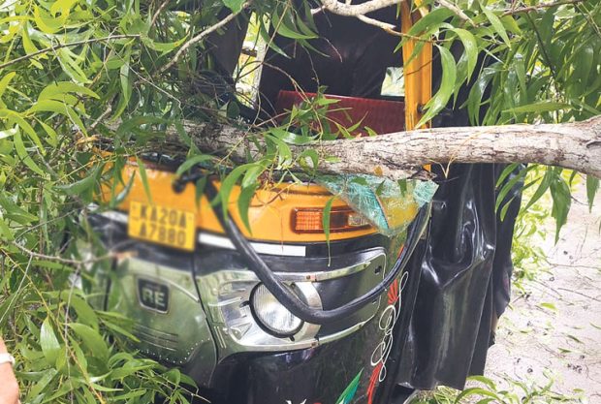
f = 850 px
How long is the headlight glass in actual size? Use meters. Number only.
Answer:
0.17
